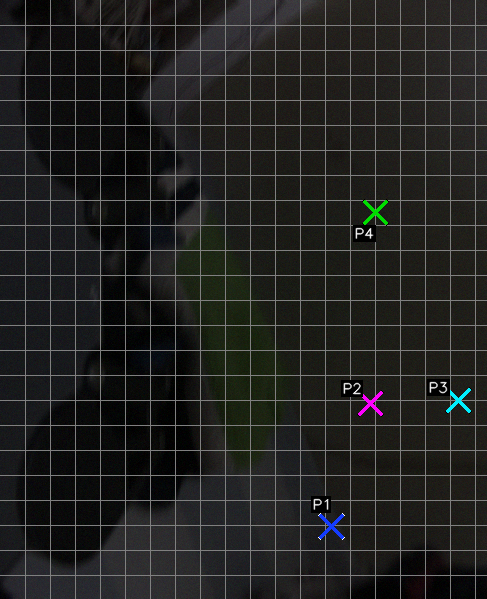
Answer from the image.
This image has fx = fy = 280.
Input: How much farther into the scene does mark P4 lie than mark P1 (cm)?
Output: 13.7
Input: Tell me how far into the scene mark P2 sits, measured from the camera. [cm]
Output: 31.4
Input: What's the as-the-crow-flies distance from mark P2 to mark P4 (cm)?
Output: 26.5
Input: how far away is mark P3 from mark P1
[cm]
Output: 20.7
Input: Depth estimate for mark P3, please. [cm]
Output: 23.7
